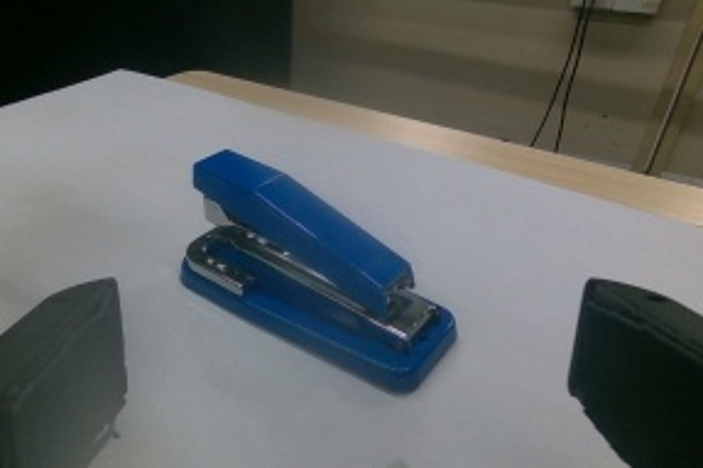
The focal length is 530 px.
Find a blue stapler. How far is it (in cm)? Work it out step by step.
Pixel: (290, 265)
Endpoints: (207, 215), (449, 345)
Apparent size = sqrt((449 - 207)**2 + (345 - 215)**2) = 275 px
True size ~ 13.0 cm
Distance = focal length * true size / apparent size = 530 * 13.0 / 275 = 25.1 cm
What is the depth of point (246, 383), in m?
0.214
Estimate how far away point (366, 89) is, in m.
1.567
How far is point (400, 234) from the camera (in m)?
0.299
